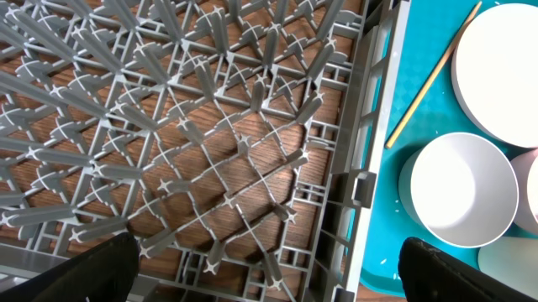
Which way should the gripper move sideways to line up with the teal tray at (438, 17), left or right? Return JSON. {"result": "right"}
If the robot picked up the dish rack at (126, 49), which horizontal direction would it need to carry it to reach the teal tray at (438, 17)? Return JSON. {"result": "right"}
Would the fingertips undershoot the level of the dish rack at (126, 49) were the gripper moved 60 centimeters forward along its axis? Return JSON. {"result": false}
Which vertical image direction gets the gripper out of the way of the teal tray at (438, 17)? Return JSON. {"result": "down"}
